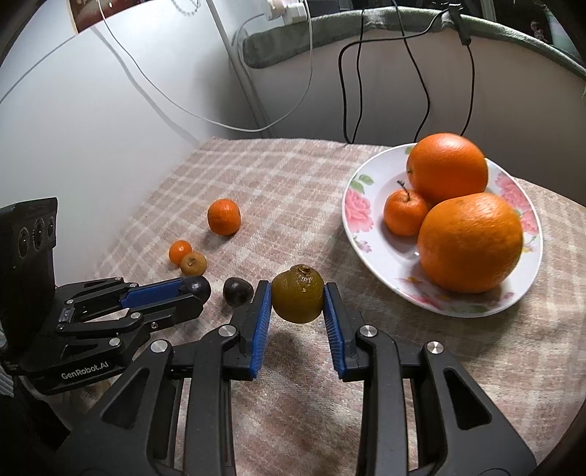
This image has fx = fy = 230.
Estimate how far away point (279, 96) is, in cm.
45.0
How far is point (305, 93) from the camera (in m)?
0.41
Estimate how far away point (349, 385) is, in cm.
11.4
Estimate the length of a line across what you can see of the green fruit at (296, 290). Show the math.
Actual span ≈ 3.4 cm
Endpoints: (295, 323), (298, 264)
Span in pixels = √((298 − 295)² + (323 − 264)²) = 59 px
